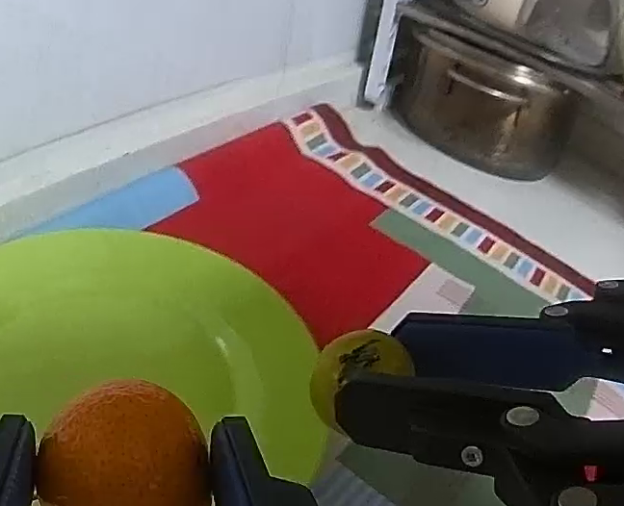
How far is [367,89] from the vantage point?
0.609 m

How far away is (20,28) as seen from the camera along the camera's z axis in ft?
0.895

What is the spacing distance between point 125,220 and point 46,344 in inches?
4.46

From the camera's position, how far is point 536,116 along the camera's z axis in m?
0.532

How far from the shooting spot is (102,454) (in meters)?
0.097

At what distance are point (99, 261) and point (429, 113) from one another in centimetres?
38.1

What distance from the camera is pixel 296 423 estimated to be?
0.265 m

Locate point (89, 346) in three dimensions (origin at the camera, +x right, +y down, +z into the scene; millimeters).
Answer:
(-112, 48, 281)

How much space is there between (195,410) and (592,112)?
0.635 m

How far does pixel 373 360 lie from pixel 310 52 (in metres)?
0.436

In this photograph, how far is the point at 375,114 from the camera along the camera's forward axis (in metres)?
0.621

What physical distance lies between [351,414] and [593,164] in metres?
0.679

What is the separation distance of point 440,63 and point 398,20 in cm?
6.6

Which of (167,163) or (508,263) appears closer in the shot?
(167,163)

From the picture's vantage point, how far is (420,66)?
0.565 metres

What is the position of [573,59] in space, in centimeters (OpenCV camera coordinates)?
(25.9, -17.7, 50.2)

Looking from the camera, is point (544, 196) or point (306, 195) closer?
point (306, 195)

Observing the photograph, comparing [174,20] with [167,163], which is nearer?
[174,20]

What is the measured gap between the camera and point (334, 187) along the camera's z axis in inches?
18.62

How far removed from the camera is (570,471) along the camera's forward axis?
0.097 metres

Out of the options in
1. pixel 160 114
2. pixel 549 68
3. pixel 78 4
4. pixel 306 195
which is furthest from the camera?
pixel 549 68

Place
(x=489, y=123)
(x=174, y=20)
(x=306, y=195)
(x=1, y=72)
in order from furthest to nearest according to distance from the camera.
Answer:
(x=489, y=123) > (x=306, y=195) > (x=174, y=20) > (x=1, y=72)

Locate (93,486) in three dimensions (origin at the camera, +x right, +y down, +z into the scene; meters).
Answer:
(-0.037, 0.042, 0.095)
